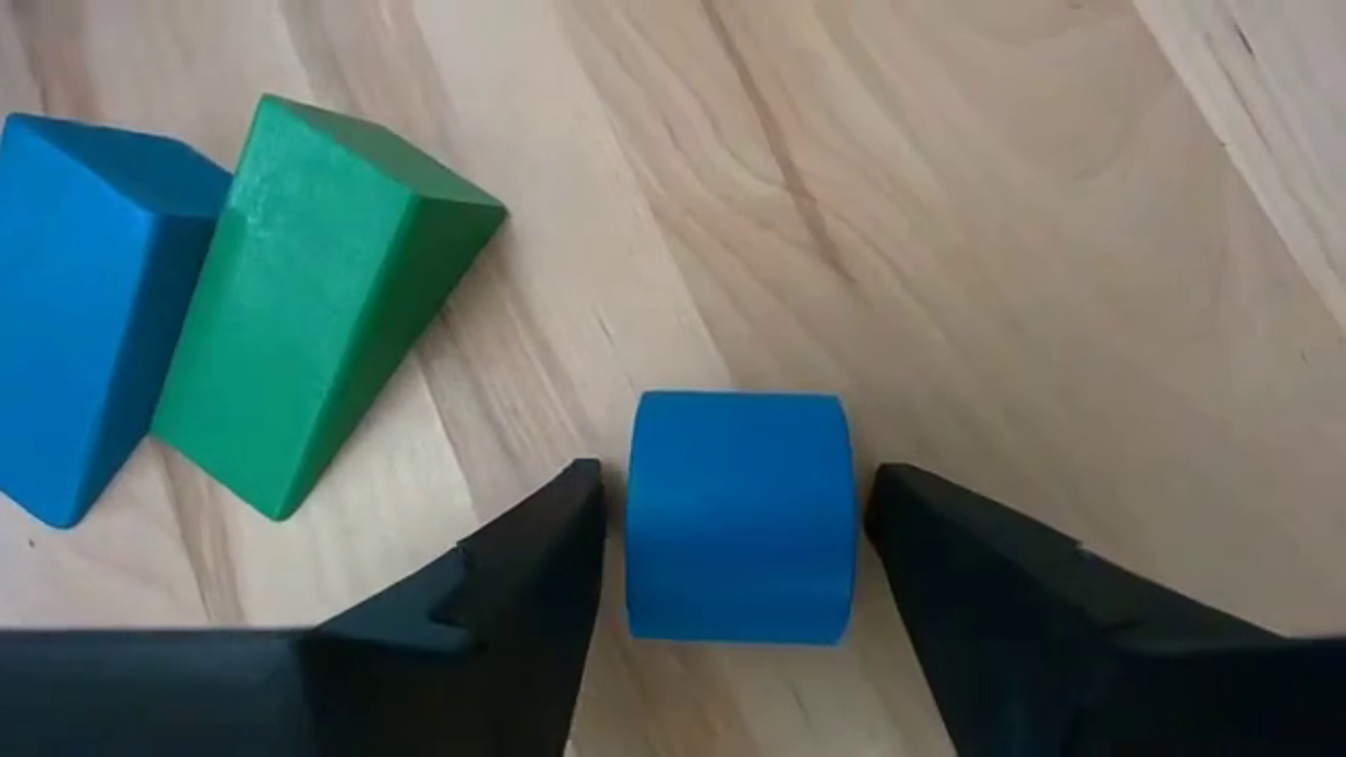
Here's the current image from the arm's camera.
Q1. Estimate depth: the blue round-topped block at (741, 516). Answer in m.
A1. 0.084m.

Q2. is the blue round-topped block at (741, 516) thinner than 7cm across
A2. Yes.

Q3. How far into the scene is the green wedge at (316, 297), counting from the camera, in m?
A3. 0.096m.

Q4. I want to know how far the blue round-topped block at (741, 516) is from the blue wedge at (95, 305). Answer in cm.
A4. 9.6cm.

